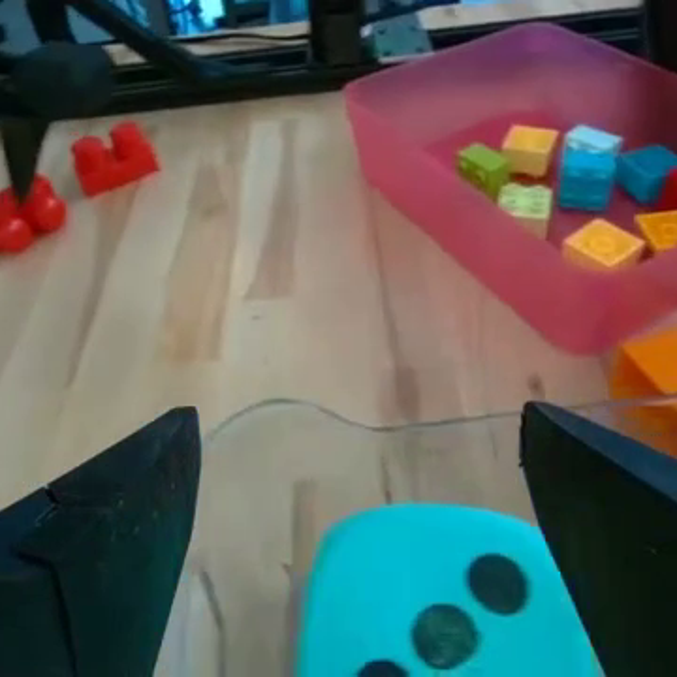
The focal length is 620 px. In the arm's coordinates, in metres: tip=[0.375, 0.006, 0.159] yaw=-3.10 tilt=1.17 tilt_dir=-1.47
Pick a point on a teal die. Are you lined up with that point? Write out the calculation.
Teal die: pixel (442, 587)
Going straight down, the gripper lands at: (403, 627)
Offset right in the picture ≈ 0.012 m
Offset up in the picture ≈ 0.010 m
Picture right, in the arm's axes = (cos(yaw), sin(yaw)) = (cos(-3.10), sin(-3.10)) = (-0.999, -0.042)
Picture up, in the arm's axes = (-sin(yaw), cos(yaw)) = (0.042, -0.999)
Move = offset right · picture right + offset up · picture up = 0.012 · (-0.999, -0.042) + 0.010 · (0.042, -0.999) = (-0.012, -0.010) m
Target = tip + move = (0.375, 0.006) + (-0.012, -0.010) = (0.363, -0.004) m
Distance to move = √((-0.012)² + (-0.010)²) = 0.016 m
Lined up (within 0.02 m)? 0.016 < 0.02, so yes
